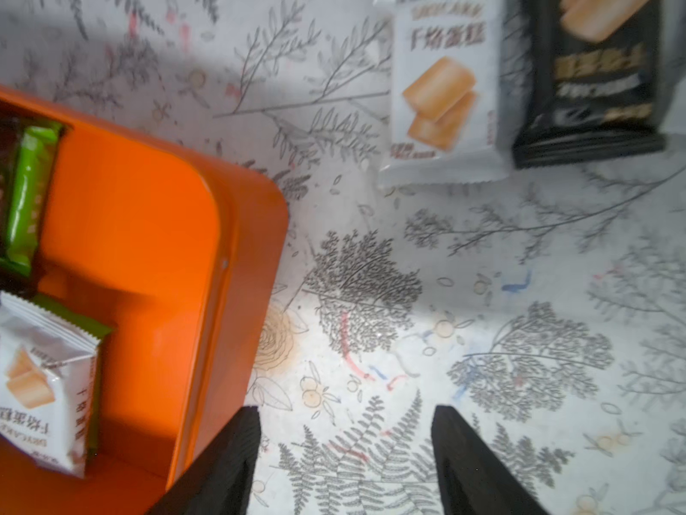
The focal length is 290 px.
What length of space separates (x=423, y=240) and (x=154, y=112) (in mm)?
150

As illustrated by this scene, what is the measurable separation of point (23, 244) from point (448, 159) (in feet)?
0.724

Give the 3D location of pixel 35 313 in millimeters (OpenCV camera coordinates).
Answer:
(-149, 25, 141)

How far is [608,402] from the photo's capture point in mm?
140

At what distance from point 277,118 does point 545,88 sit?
0.114 metres

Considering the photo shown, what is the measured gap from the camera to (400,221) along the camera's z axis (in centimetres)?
14.1

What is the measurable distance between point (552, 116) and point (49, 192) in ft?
0.825

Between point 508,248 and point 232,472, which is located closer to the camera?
point 232,472

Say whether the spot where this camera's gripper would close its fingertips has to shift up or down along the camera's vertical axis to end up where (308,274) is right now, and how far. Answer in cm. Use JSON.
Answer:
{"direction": "up", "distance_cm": 4.2}

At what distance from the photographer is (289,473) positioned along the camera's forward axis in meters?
0.171

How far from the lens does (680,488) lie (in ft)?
0.463

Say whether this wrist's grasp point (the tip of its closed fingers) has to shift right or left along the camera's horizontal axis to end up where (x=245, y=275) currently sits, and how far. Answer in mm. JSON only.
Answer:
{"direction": "left", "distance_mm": 40}

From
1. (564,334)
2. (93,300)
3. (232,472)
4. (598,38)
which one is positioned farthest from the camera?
(93,300)

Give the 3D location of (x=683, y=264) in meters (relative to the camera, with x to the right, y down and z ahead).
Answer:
(0.152, 0.003, 0.127)

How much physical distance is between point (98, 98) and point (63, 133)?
27mm

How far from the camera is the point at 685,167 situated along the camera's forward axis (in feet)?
0.400

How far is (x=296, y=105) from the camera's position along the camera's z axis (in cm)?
14.0

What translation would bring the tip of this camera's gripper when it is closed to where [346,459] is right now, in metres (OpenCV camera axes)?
(0.001, 0.056, 0.069)

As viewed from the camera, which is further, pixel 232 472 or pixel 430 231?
pixel 430 231

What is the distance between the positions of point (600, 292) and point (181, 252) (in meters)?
0.210

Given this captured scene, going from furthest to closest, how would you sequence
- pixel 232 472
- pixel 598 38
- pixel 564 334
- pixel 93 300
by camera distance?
pixel 93 300 → pixel 564 334 → pixel 598 38 → pixel 232 472

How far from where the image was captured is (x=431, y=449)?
156mm

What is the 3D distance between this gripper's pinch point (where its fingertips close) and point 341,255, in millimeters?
73

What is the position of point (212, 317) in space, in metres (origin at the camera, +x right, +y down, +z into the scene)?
(-0.045, 0.019, 0.101)

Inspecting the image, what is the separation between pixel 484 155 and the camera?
0.390 feet

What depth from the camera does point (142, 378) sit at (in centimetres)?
17.3

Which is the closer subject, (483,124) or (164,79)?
(483,124)
